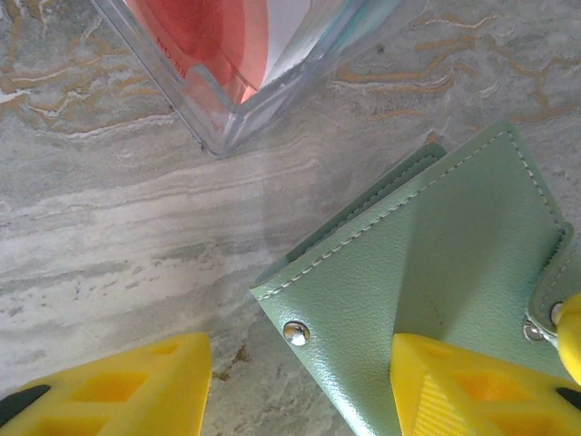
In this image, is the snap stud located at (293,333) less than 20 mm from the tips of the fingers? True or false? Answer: true
